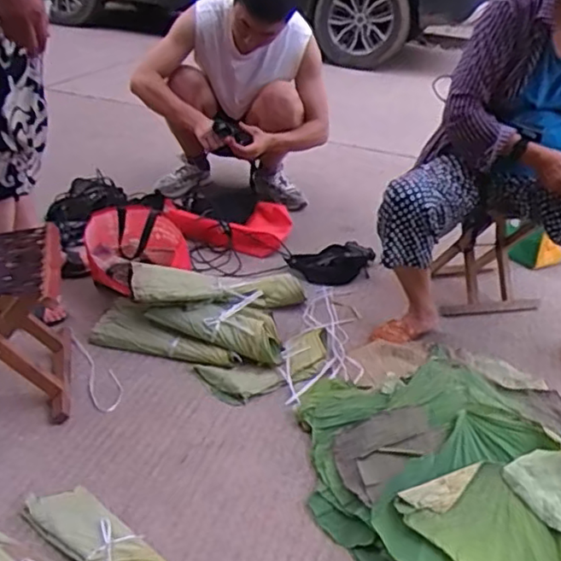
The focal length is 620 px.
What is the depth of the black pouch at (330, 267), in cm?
194.7
